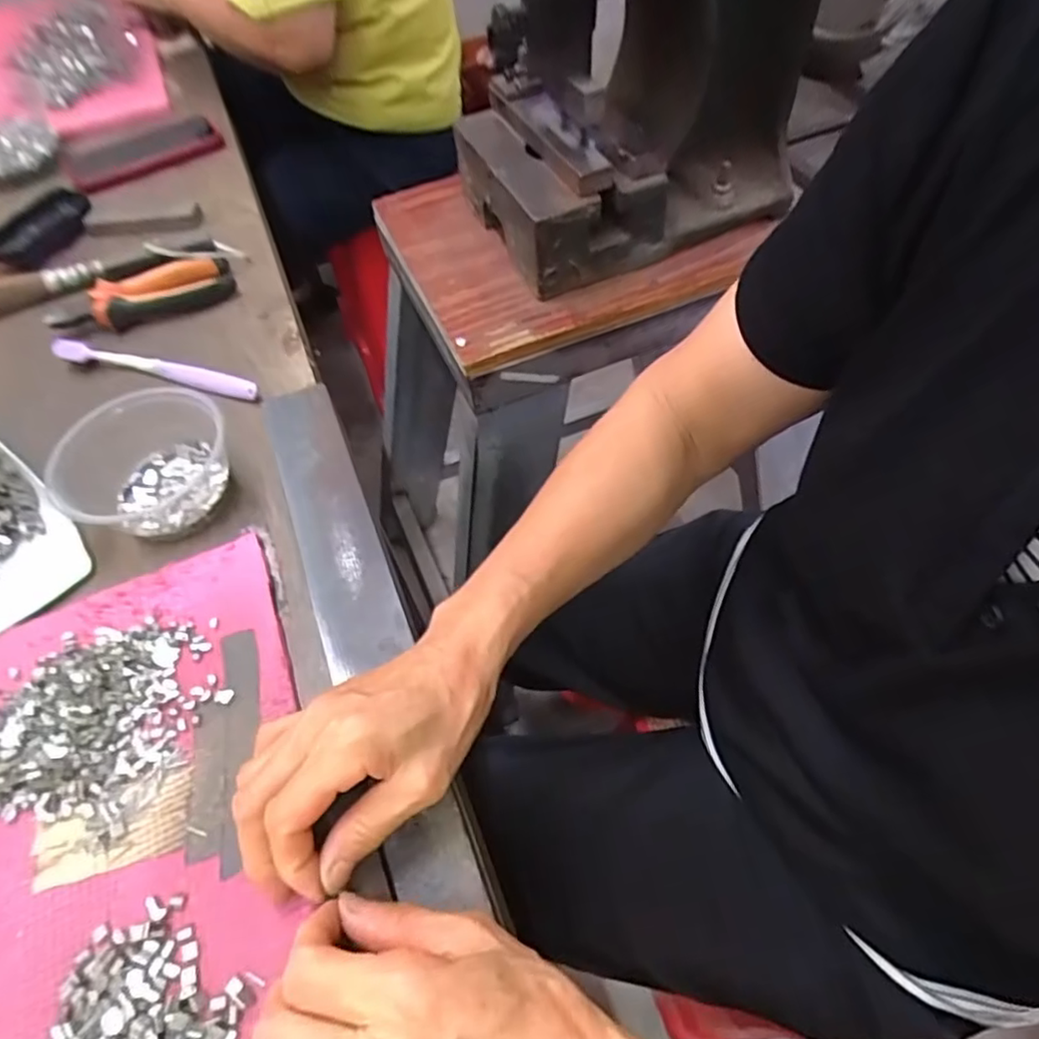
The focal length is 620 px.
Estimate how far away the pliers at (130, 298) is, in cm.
53.9
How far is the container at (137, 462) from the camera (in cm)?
41.2
